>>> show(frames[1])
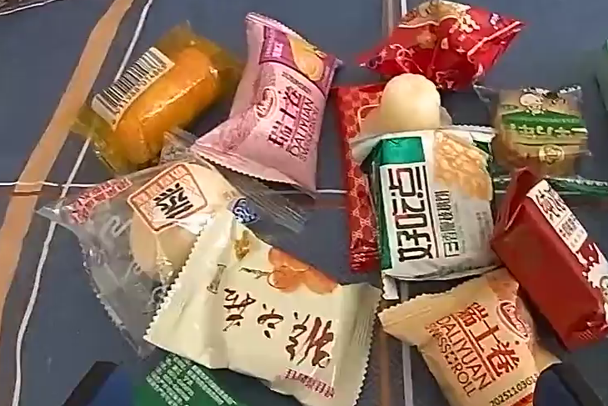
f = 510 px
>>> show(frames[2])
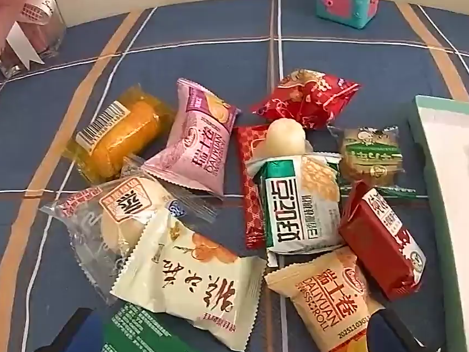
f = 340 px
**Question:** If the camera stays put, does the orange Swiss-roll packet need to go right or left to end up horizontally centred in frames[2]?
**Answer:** left

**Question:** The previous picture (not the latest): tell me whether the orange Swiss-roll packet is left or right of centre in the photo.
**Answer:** right

